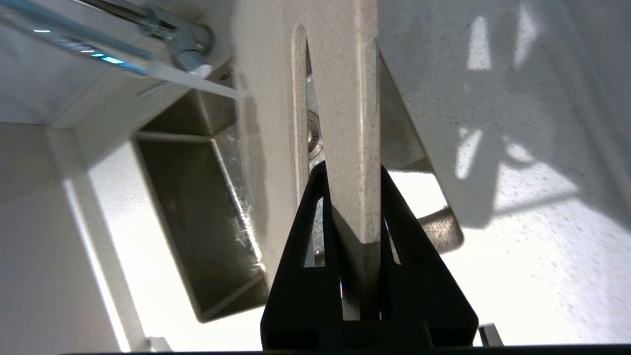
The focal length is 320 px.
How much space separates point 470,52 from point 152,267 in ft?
2.283

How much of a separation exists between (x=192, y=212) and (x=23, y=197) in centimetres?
33.1

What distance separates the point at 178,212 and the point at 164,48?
0.335 metres

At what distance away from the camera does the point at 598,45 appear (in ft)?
1.050

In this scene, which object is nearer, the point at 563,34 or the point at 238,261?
the point at 563,34

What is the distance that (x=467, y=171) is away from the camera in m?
0.387

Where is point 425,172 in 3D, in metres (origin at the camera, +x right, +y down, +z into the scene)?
(0.144, -0.008, 0.409)

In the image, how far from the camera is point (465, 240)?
394 millimetres

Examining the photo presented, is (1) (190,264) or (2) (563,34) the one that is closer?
(2) (563,34)

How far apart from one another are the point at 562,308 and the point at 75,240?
88.4 cm

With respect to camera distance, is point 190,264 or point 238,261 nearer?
point 190,264

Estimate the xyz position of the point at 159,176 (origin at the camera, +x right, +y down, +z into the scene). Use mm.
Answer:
(-340, -4, 681)

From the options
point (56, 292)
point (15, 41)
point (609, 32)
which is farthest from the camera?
point (56, 292)

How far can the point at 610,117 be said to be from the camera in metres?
0.322

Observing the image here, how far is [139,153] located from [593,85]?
74.8 cm

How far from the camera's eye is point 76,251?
2.236ft

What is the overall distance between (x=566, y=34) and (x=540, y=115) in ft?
0.283

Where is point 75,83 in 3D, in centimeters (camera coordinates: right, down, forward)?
(-47.9, -19.1, 61.8)

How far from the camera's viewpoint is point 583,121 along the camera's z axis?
332mm

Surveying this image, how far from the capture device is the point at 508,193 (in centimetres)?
36.9

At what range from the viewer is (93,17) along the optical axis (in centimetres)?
48.7

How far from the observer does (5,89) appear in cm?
57.1

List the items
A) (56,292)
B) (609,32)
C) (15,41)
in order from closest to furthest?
(609,32) < (15,41) < (56,292)
